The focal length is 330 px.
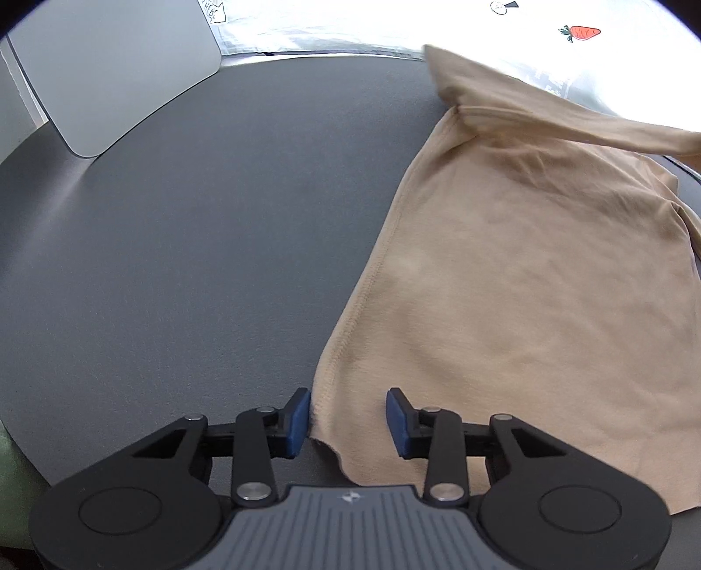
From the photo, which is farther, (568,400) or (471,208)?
(471,208)

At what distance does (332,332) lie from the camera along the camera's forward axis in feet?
0.635

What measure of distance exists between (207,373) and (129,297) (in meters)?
0.107

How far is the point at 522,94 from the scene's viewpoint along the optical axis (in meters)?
0.239

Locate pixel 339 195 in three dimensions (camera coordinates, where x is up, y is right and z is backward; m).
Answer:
(0.102, -0.008, -0.256)

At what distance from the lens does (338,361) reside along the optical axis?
0.175 meters

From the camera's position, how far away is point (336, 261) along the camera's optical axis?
0.220m

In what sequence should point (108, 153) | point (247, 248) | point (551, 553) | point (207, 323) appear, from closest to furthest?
point (551, 553) < point (207, 323) < point (247, 248) < point (108, 153)

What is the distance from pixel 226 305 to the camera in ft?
0.674

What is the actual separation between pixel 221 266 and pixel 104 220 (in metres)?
0.195

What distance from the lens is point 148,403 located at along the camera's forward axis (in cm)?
17.1

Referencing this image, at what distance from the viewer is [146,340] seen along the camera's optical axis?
0.195m

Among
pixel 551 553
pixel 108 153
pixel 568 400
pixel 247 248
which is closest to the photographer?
pixel 551 553

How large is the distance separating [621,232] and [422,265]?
0.735 ft

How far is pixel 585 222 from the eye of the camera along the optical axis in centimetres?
23.0

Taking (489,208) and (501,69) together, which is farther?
(501,69)

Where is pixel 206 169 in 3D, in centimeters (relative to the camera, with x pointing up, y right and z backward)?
(15.7, -15.1, -29.3)

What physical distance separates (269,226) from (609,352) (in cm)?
26.7

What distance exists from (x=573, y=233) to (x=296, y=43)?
24.18 inches

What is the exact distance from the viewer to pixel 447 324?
0.608 ft

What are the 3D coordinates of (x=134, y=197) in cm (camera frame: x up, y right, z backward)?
(13.5, -23.9, -28.5)

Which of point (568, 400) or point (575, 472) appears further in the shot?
point (568, 400)

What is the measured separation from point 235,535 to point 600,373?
0.217 m
